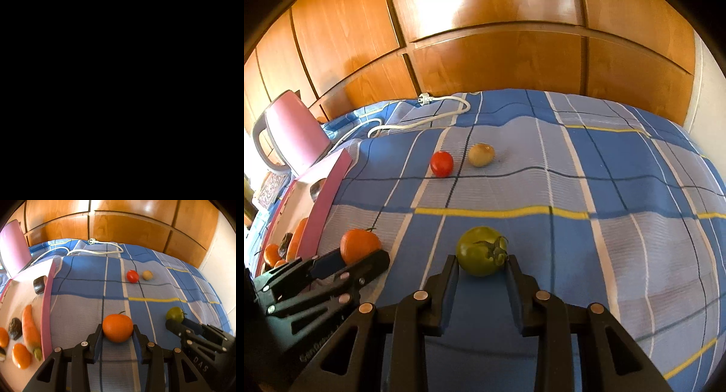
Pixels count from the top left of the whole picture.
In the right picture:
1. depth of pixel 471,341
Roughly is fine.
~9 centimeters.
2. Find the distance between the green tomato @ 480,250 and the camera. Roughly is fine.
~10 centimeters.
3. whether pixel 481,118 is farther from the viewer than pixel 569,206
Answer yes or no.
Yes.
